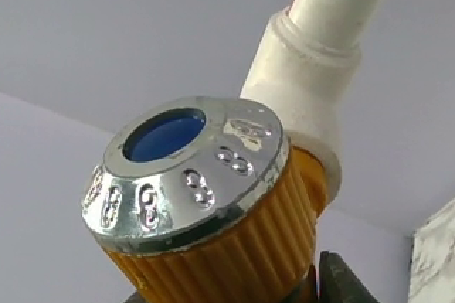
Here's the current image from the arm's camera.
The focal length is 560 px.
Please work out how wide the silver cap is. Give it in cm. Just the number.
Answer:
3.6
